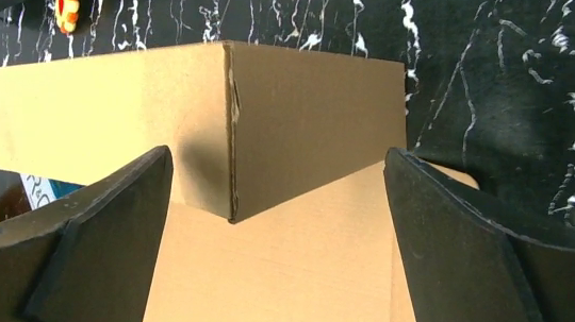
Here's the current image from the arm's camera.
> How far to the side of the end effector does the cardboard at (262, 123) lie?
Left: 5 millimetres.
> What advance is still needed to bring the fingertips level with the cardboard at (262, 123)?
~11 millimetres.
